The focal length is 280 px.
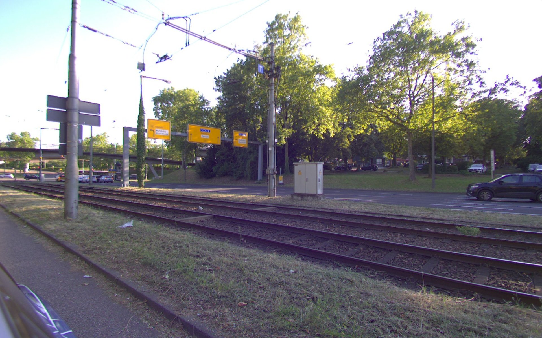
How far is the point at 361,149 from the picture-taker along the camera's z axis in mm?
54649

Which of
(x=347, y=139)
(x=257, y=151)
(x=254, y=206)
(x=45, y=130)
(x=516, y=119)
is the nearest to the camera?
(x=254, y=206)

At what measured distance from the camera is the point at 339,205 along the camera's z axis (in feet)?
38.1

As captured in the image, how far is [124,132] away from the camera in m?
27.2

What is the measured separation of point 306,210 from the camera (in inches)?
434

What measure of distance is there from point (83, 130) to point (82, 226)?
11.6 feet

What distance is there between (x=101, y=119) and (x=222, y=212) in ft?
17.5

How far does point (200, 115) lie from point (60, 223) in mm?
43382

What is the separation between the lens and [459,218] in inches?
337

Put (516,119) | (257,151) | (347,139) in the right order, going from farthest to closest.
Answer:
(257,151), (347,139), (516,119)

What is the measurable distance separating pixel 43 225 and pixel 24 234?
714 millimetres

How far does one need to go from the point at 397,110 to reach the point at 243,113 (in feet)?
74.5

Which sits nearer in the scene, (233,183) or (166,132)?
(166,132)

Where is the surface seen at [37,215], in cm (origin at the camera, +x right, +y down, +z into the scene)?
(-738, 147, 907)

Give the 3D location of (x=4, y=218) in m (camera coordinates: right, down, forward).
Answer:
(-9.05, 1.68, 9.71)

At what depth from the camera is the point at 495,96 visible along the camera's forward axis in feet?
79.2

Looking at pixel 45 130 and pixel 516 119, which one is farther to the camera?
pixel 45 130

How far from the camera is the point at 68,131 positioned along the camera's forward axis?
27.0 ft

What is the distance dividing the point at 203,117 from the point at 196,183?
11.4 meters

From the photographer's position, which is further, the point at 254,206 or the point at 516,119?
the point at 516,119

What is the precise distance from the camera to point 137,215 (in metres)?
9.98

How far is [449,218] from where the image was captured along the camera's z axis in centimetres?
862

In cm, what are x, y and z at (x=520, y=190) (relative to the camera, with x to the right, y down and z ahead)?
(1365, 116, 1514)
